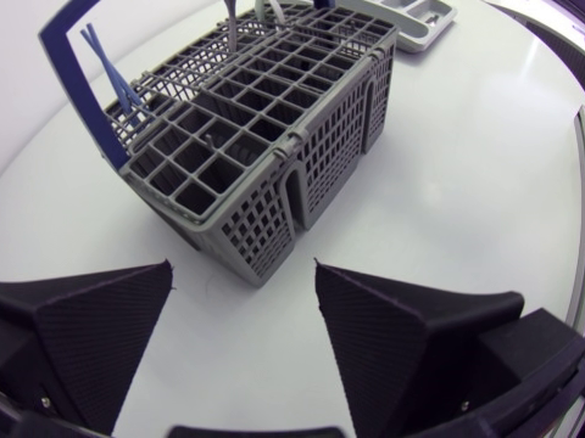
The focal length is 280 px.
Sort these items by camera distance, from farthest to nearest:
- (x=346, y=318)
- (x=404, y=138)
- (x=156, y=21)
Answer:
1. (x=156, y=21)
2. (x=404, y=138)
3. (x=346, y=318)

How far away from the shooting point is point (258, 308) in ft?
0.677

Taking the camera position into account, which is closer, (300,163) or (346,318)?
(346,318)

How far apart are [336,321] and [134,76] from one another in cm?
53.7

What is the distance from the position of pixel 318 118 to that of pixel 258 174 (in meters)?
0.047

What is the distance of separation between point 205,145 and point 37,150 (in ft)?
1.678

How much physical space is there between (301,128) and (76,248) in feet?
0.947

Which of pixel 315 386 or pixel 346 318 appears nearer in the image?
pixel 346 318

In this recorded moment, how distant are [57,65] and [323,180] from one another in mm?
176

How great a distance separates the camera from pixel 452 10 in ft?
1.243

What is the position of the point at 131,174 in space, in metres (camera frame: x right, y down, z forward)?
(-0.081, -0.022, 0.121)

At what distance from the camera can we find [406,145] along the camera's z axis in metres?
0.265

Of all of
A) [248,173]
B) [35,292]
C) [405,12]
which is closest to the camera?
[35,292]

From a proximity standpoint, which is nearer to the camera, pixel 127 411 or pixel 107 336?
pixel 107 336

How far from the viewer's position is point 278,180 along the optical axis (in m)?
0.139

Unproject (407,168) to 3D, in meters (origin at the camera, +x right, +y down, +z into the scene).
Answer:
(0.114, -0.047, 0.252)

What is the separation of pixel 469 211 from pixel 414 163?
7.3 cm

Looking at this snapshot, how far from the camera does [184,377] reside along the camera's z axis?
0.598 feet

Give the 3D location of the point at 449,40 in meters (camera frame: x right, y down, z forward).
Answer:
(0.301, -0.311, 0.367)

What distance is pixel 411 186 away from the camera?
0.243m

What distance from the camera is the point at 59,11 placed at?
2.10 inches

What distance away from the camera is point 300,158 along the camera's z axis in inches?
5.83

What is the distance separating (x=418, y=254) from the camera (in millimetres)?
213
